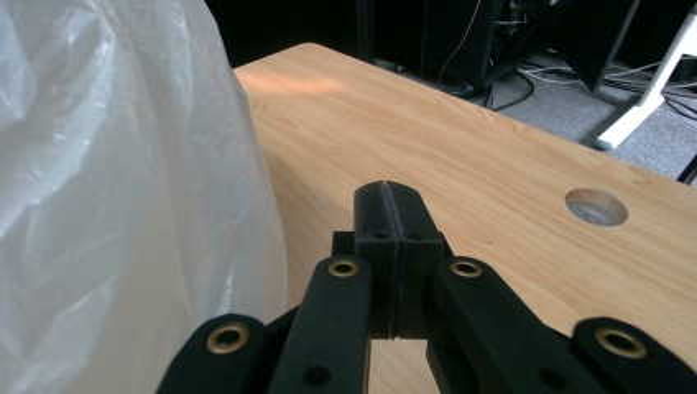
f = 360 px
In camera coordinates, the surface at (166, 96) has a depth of 11 centimetres.
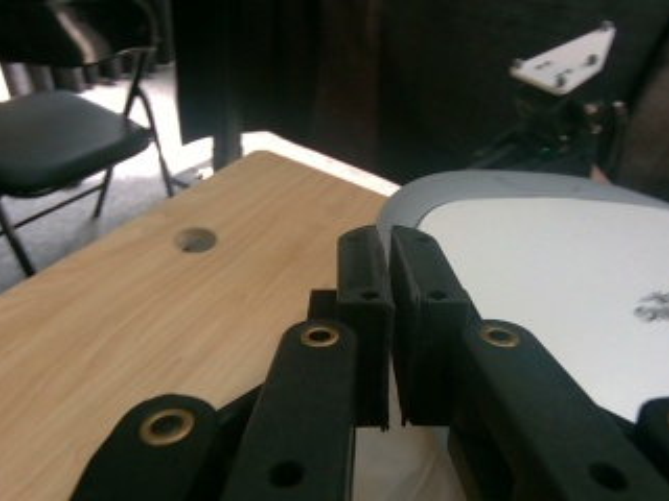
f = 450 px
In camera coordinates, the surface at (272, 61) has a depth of 159 centimetres.
